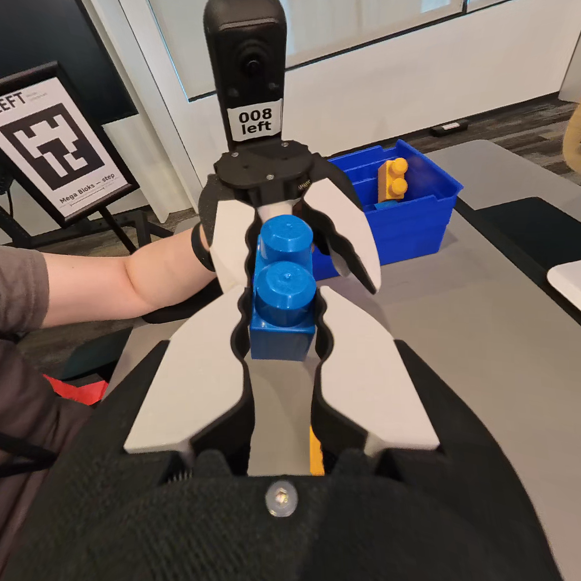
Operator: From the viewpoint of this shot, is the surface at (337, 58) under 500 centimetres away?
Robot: Yes.
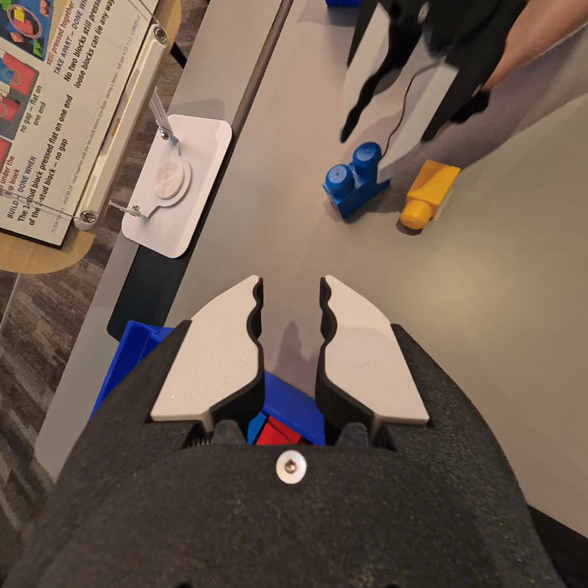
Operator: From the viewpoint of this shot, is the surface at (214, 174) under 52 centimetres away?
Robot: Yes.
